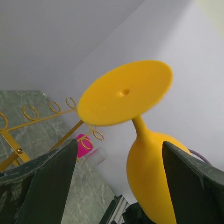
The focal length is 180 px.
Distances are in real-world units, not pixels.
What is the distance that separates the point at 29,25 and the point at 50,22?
7.6cm

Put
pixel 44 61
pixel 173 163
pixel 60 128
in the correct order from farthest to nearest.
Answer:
1. pixel 60 128
2. pixel 44 61
3. pixel 173 163

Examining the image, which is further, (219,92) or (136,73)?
(219,92)

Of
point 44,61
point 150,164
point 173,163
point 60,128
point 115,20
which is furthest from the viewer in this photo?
point 60,128

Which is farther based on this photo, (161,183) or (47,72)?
(47,72)

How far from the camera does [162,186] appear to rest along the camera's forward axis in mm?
162

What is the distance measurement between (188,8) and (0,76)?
85.7 centimetres

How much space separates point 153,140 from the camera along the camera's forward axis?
0.162m

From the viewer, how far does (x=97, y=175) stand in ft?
3.074

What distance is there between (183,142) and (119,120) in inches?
34.80

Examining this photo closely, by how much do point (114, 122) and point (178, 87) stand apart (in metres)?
0.833

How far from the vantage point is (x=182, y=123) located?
890 mm

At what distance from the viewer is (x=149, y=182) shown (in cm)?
16.6

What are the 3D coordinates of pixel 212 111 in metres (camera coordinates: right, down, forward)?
(0.474, -0.001, 0.845)

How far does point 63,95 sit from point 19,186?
1.014 metres

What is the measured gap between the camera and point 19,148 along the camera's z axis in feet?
0.880

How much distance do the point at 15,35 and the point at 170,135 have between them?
2.546ft

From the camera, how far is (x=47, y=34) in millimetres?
682

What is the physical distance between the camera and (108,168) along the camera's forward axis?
3.310ft

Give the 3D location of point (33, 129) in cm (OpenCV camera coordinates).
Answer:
(-34.1, 7.7, 80.6)

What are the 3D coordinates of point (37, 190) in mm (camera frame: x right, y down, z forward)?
(-37, 38, 90)

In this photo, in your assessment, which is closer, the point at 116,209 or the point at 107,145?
the point at 116,209

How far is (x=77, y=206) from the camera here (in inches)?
28.23
